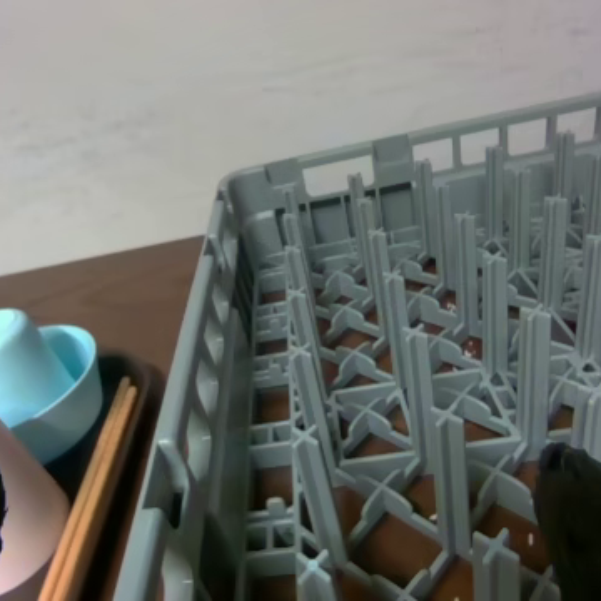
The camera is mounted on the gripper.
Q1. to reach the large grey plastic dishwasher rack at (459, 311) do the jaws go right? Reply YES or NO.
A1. YES

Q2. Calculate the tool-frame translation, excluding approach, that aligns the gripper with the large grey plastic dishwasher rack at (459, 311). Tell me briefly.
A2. Move 5.5 in right and 3.7 in down.

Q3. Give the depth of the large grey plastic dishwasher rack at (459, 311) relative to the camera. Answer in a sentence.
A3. The large grey plastic dishwasher rack at (459, 311) sits 14.9 in from the camera.

